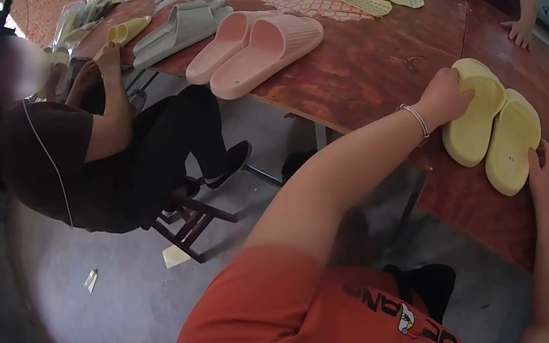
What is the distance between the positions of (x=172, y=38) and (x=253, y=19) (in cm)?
25.7

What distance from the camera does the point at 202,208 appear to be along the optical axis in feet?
3.253

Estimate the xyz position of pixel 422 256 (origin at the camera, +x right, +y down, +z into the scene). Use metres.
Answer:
(0.623, 0.351, 0.858)

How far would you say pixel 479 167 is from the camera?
0.861ft

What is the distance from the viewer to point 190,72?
422 millimetres

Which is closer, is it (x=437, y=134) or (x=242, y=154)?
(x=437, y=134)

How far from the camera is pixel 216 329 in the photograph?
0.460 ft

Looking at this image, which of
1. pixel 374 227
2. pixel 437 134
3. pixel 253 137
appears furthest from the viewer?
pixel 253 137

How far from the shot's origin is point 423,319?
8.00 inches

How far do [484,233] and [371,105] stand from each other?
25.1 centimetres

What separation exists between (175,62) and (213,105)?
236mm

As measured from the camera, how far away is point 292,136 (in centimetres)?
132.1

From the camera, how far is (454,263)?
0.820 m

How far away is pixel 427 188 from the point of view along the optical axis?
0.275 meters

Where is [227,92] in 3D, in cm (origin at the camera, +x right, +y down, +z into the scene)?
(-8.0, -13.2, 39.0)

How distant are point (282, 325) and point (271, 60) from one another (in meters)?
0.394

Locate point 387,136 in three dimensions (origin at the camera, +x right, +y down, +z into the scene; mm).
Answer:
(121, -41, 246)

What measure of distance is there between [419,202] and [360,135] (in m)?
0.124

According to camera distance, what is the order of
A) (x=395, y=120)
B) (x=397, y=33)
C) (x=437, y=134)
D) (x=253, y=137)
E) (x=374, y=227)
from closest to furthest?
(x=395, y=120) < (x=437, y=134) < (x=397, y=33) < (x=374, y=227) < (x=253, y=137)

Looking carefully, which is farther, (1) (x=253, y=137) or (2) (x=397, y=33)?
(1) (x=253, y=137)

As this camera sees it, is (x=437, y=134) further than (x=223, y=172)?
No

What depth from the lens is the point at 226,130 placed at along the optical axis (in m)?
1.284

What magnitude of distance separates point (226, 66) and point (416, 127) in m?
0.322
